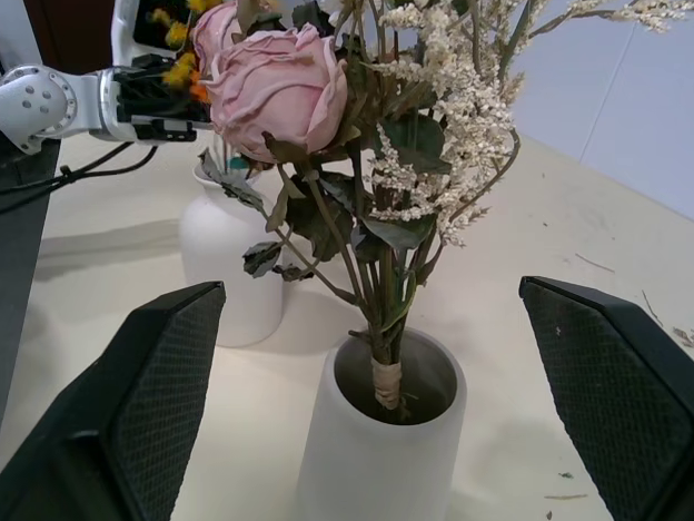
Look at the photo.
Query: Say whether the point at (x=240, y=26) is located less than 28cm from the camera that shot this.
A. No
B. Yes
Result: B
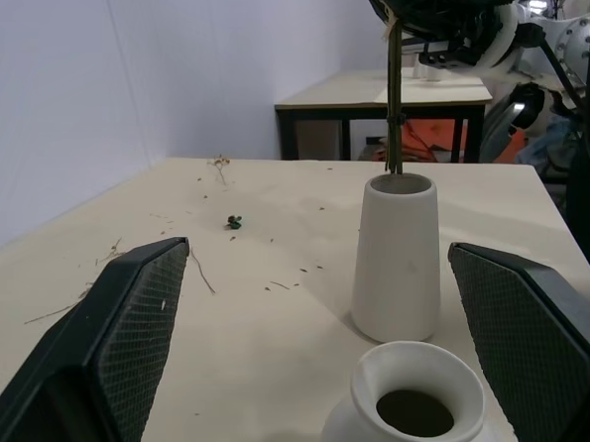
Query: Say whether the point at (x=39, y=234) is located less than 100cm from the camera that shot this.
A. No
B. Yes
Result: B
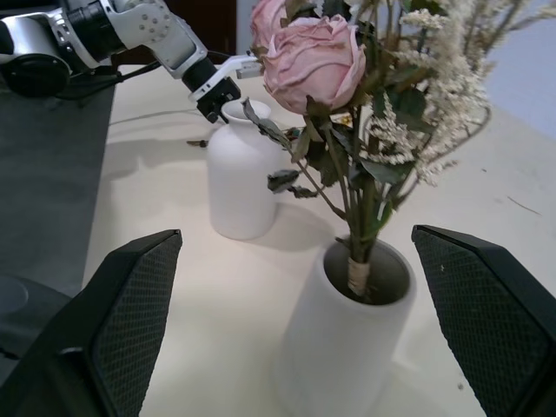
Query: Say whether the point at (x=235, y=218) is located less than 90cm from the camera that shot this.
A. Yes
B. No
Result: A
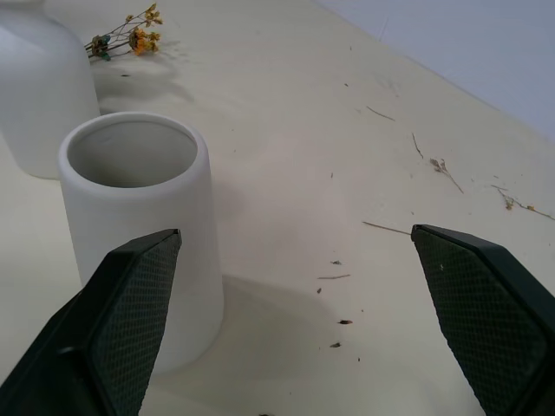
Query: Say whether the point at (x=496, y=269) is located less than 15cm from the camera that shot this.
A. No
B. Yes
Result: B
